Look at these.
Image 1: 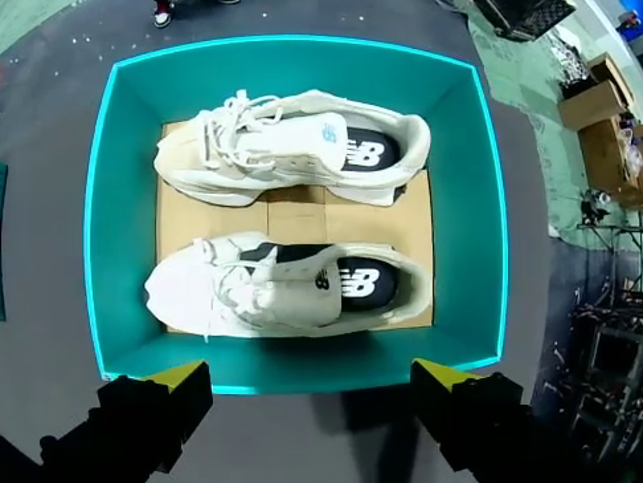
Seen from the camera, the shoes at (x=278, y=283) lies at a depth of 236 millimetres.
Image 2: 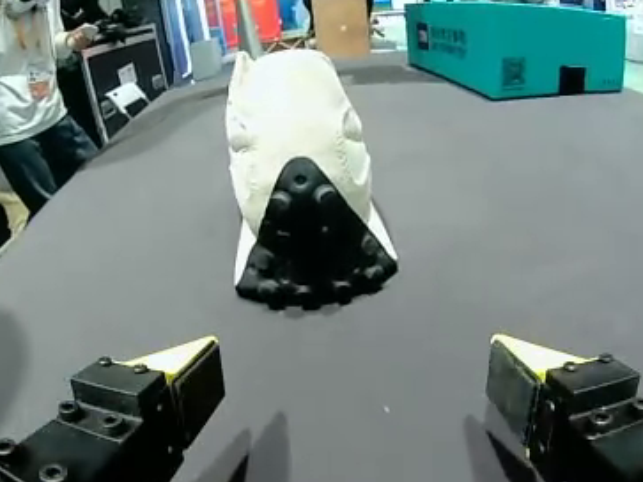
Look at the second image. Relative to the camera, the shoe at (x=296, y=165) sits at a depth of 158 millimetres.
